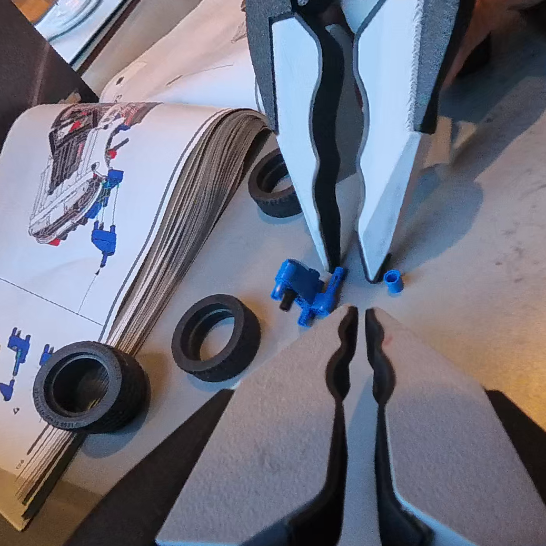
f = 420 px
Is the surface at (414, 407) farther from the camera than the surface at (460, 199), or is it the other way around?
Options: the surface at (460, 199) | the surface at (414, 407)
the surface at (460, 199)
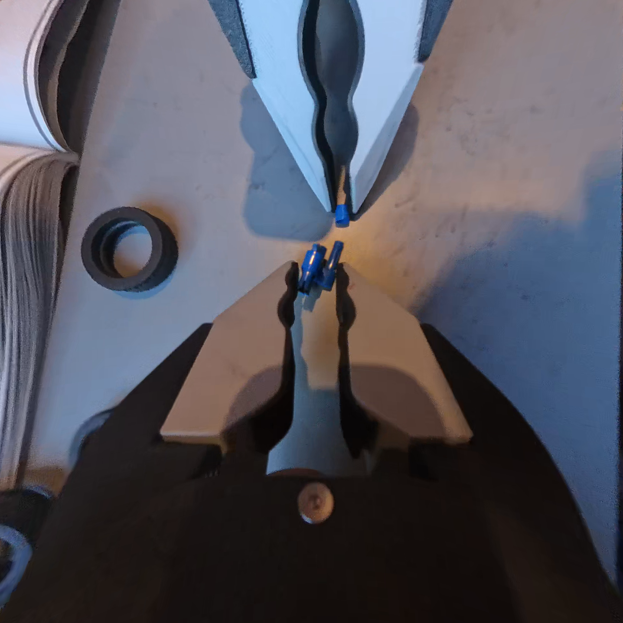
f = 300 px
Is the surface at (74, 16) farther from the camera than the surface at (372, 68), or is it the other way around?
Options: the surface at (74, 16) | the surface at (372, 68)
the surface at (74, 16)
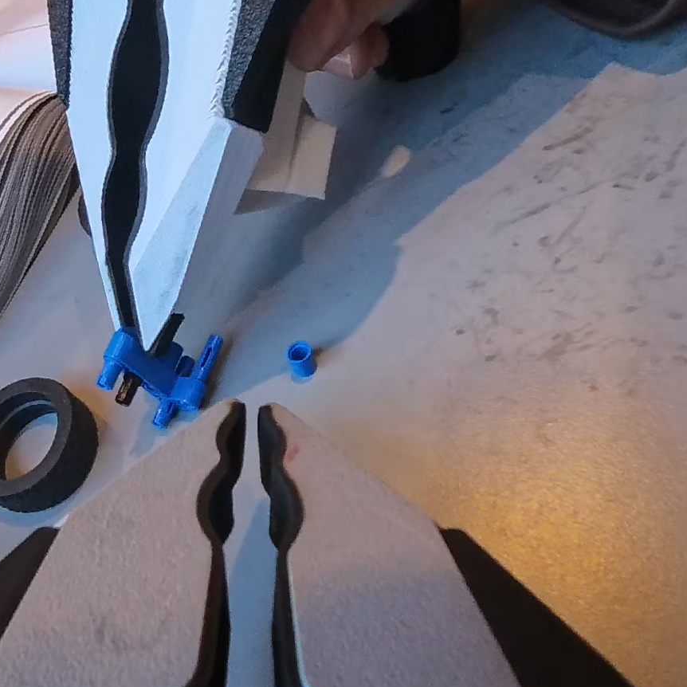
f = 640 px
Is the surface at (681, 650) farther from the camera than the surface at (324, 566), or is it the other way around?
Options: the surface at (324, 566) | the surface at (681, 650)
the surface at (681, 650)
